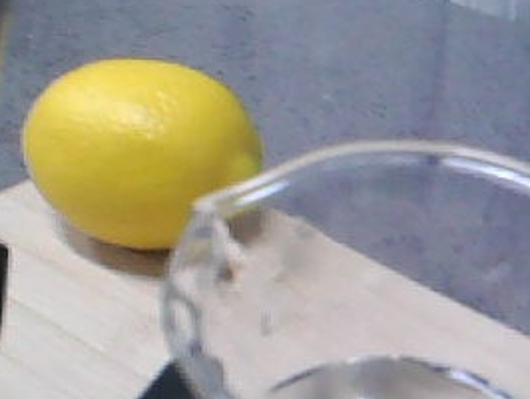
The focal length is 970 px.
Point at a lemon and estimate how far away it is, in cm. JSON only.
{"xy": [130, 136], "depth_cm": 31.6}
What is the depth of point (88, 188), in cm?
32.1
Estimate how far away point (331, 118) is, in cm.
50.8
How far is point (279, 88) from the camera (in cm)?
53.4
